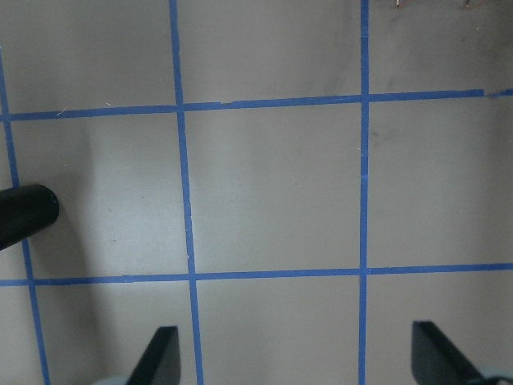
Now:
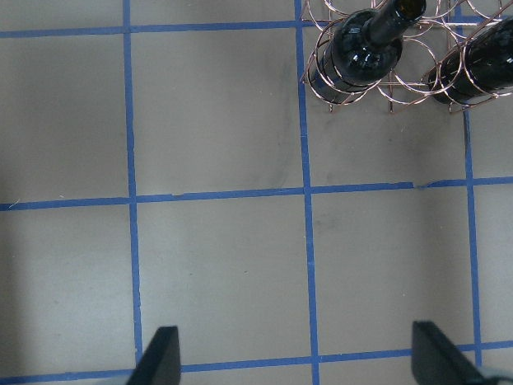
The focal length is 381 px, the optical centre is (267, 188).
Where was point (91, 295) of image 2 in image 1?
[143, 204]
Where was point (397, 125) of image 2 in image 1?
[472, 23]
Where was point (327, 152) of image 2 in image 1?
[389, 54]
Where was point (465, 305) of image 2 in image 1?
out of view
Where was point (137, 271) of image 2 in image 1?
[186, 181]
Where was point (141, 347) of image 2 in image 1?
[193, 254]
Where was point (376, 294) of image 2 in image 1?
[432, 210]
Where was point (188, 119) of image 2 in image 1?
[236, 17]
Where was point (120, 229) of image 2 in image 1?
[168, 138]
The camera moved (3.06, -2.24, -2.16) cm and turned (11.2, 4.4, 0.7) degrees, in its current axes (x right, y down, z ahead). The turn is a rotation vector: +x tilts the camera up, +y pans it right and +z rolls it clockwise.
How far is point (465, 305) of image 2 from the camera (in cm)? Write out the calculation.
In image 1: out of view, so can't triangulate
Depth ≈ 54.8 cm
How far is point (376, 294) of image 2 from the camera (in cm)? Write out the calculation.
In image 1: (432, 210)
Lens distortion: small
With the camera's turn undone = (432, 210) rotated by (-11.2, -4.4, -0.7) degrees = (403, 283)
Disparity in x = 403 − 376 = 27 px
Pixels from centre = 403 − 267 = 136 px
Depth = (focal length × move right − pixels from centre × move ahead) / disparity = (381 × 3.06 − 136 × (-2.16)) / 27 = (1165.86 − (-293.76)) / 27 = 1459.62 / 27 = 54.1 cm
